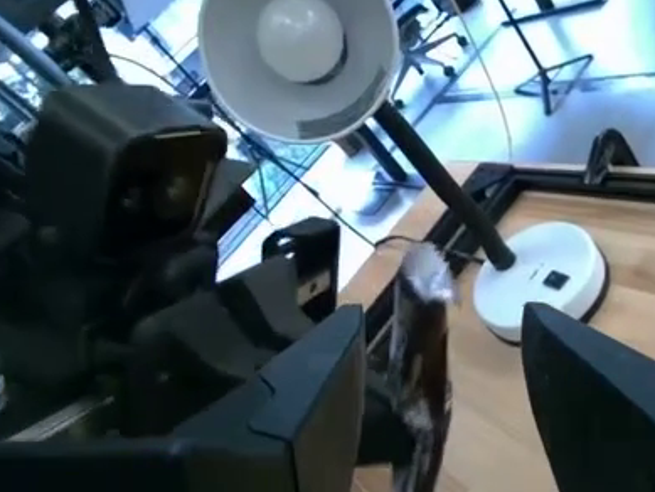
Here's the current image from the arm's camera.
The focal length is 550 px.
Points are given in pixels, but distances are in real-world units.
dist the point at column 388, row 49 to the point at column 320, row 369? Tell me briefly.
Just about 31.7 cm.
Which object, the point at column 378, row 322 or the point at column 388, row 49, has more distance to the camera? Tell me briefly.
The farther one is the point at column 378, row 322.
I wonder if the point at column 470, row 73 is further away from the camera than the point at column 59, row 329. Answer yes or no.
yes
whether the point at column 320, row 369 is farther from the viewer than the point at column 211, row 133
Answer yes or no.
no
